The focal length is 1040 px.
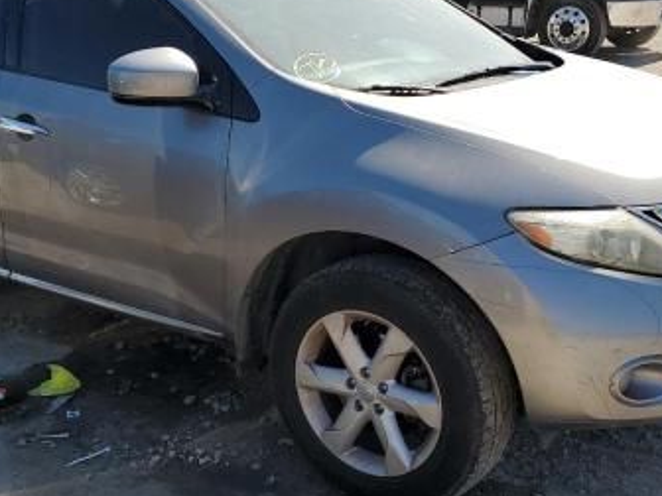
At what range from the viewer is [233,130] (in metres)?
3.33

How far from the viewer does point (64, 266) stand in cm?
392

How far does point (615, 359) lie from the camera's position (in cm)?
281

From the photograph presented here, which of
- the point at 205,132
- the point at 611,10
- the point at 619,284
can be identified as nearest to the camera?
the point at 619,284

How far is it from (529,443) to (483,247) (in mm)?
1039

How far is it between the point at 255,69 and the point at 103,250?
91 centimetres

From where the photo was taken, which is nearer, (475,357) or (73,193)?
(475,357)

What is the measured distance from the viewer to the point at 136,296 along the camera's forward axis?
12.2ft

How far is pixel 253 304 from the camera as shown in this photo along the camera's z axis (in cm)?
343

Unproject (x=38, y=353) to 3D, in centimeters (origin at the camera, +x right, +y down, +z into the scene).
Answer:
(-124, 45, 437)

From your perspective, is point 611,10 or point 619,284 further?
point 611,10

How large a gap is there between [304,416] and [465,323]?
654 mm

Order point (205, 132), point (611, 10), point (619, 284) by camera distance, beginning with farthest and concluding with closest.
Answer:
point (611, 10) > point (205, 132) > point (619, 284)

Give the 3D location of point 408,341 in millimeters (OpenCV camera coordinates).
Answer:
(222, 268, 3004)

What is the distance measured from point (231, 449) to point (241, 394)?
41 centimetres

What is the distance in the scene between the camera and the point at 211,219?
11.1ft

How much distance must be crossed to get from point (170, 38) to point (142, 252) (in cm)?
75

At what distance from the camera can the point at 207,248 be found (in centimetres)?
343

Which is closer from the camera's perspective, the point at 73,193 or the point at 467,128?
the point at 467,128

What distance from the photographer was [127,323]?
4618mm

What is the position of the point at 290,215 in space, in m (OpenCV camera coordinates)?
(-0.12, -0.10, 3.18)

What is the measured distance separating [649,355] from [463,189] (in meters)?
0.66

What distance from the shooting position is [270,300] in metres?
3.44
